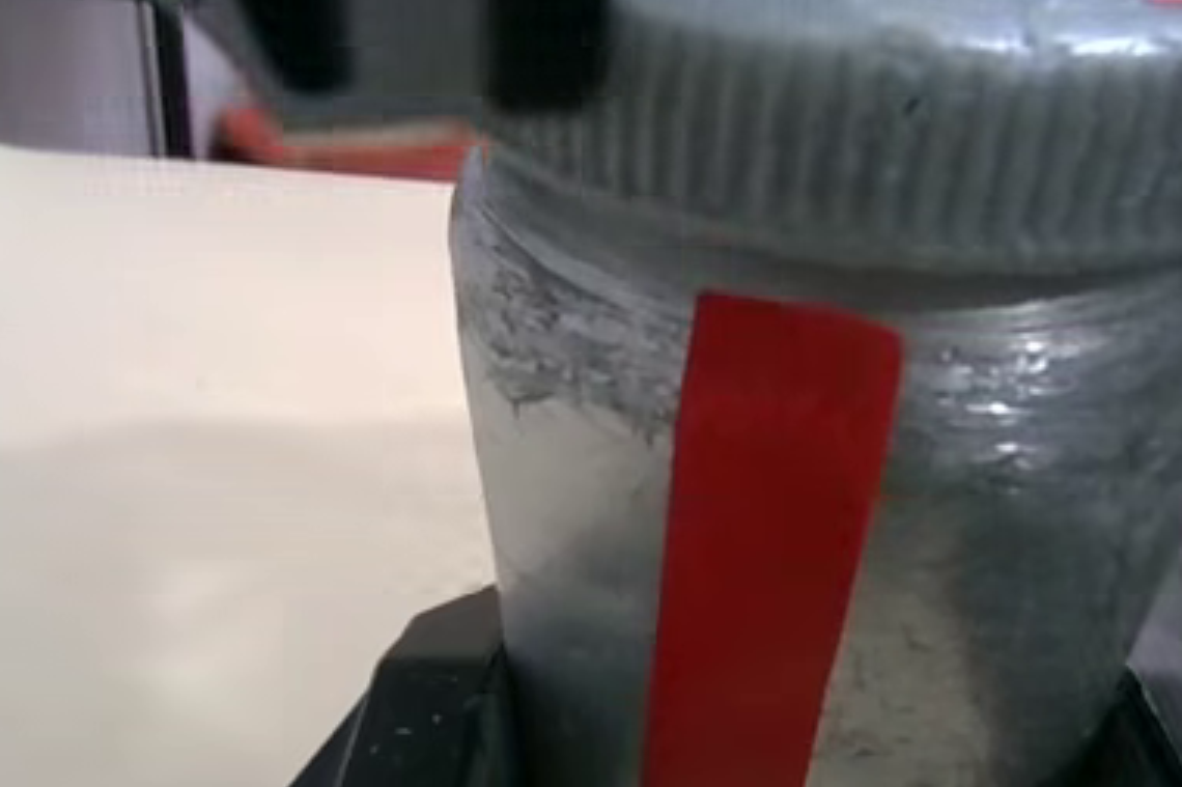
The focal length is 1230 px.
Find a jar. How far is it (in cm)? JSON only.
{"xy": [760, 735], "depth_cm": 6.6}
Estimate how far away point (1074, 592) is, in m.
0.064
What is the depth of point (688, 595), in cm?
6.2
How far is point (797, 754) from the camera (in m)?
0.066
